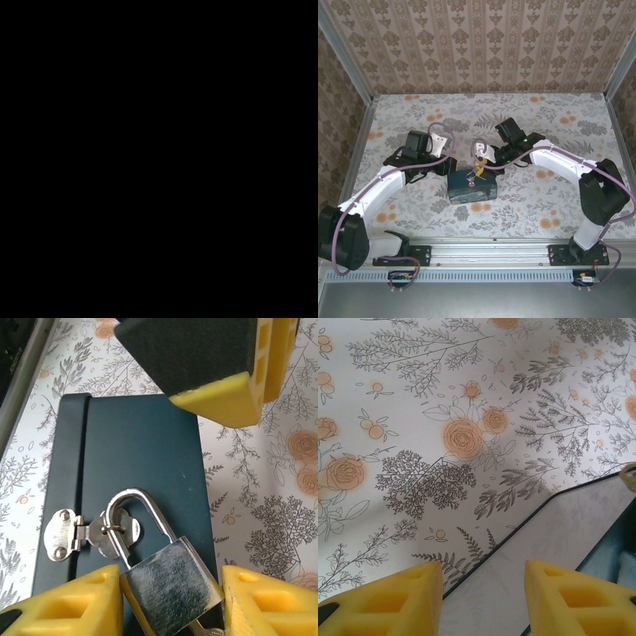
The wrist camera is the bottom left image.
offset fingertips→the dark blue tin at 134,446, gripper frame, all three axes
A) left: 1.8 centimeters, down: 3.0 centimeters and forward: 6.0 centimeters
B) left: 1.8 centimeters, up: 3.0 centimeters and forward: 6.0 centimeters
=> B)
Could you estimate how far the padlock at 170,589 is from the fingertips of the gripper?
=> 0.8 centimeters
